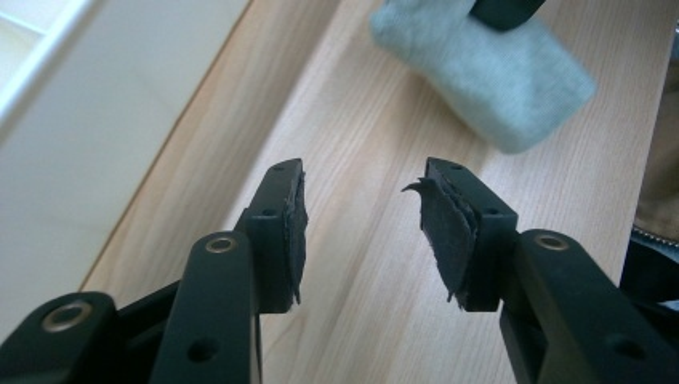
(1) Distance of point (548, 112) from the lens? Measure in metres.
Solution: 0.130
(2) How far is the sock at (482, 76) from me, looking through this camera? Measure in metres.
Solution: 0.129
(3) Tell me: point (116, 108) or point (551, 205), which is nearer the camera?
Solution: point (116, 108)
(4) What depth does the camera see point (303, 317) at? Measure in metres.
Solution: 0.148
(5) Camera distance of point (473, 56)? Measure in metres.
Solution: 0.128
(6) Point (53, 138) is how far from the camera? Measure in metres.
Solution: 0.100
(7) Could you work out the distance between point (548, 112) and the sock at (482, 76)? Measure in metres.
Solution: 0.028
